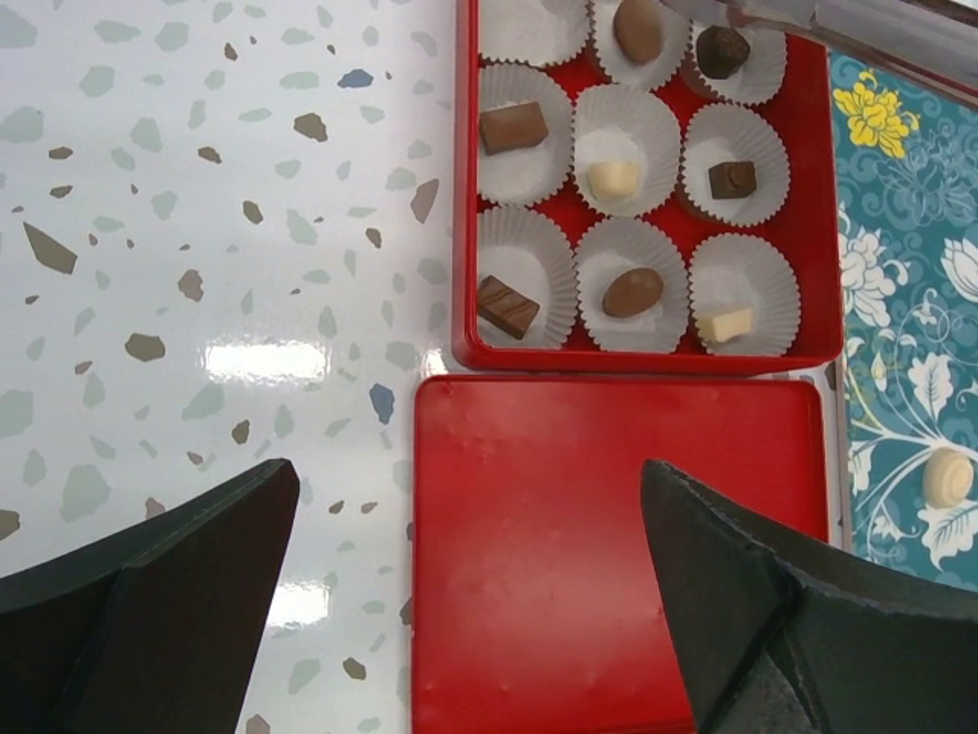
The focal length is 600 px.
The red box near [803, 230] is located 285 mm from the end effector's fingertips.
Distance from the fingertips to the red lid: 218 mm.
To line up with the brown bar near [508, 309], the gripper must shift right.
